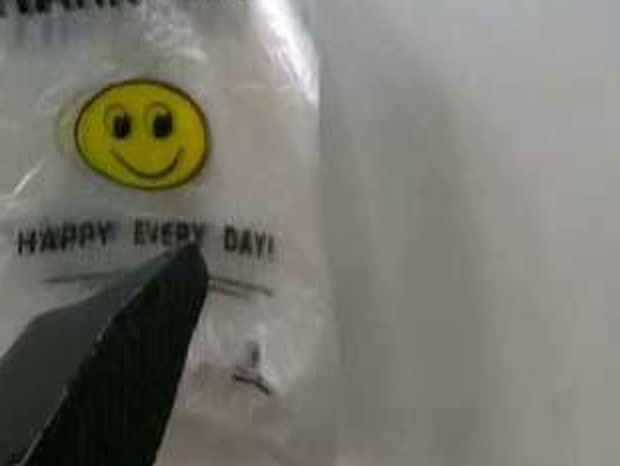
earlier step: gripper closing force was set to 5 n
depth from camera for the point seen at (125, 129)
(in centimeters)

50.2 centimetres

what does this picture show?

a dark gripper finger in front of a see-through plastic bag printed with a smiley face and some black text.

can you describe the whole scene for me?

a clear plastic bag with a yellow smiley face and the words "happy every day!" printed on it takes up the left side. a dark, pointed gripper finger comes in from the lower left and overlaps the bag. the right side is just a plain, pale grey surface.

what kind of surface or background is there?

it's a plain, smooth, pale grey surface.

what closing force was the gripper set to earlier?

it was set to 5 n.

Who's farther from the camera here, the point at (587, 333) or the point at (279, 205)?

the point at (587, 333)

